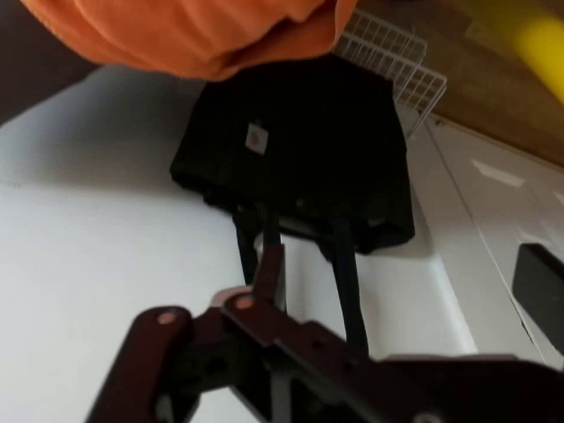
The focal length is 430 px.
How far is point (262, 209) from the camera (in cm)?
67.1
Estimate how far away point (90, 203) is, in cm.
58.7
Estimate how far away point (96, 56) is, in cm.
40.4
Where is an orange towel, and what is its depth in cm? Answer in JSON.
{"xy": [191, 39], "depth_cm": 39.8}
